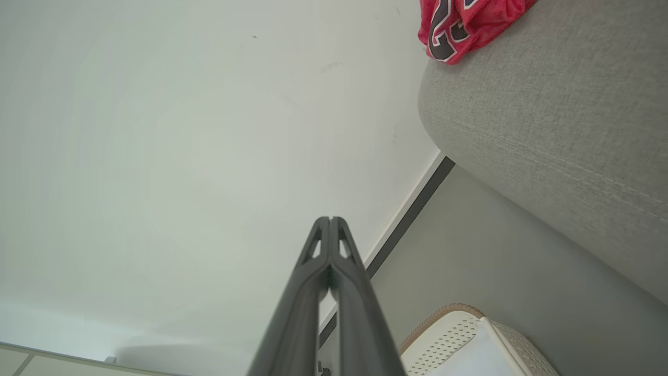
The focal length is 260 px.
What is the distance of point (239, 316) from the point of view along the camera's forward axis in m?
0.908

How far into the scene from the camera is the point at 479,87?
0.246 m

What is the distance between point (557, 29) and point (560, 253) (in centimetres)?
39.2

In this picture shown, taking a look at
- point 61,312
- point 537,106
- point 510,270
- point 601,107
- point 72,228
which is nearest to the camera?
point 601,107

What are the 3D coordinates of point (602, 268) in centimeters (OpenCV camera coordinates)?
(40.2, 9.0, 36.2)

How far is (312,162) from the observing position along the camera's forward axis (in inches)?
25.92

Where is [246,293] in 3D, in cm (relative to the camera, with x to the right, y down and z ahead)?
(-29.2, 28.7, 85.7)

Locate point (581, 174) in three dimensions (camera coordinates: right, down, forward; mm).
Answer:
(164, -22, 162)

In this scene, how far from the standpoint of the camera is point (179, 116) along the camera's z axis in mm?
560

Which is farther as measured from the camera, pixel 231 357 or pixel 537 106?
pixel 231 357

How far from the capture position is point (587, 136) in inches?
6.05

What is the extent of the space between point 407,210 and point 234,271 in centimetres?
56.8

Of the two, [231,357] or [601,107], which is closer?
[601,107]

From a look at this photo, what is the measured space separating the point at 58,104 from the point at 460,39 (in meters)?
0.753

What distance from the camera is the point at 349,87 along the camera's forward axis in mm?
580

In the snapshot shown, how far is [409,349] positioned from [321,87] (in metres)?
0.569

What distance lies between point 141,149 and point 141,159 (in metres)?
0.024

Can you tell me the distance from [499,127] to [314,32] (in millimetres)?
449

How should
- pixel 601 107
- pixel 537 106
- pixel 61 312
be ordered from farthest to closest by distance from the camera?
pixel 61 312, pixel 537 106, pixel 601 107

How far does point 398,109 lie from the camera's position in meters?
0.621

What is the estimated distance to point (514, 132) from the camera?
21.0 centimetres

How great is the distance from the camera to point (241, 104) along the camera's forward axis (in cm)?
56.6

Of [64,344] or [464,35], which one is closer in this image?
[464,35]
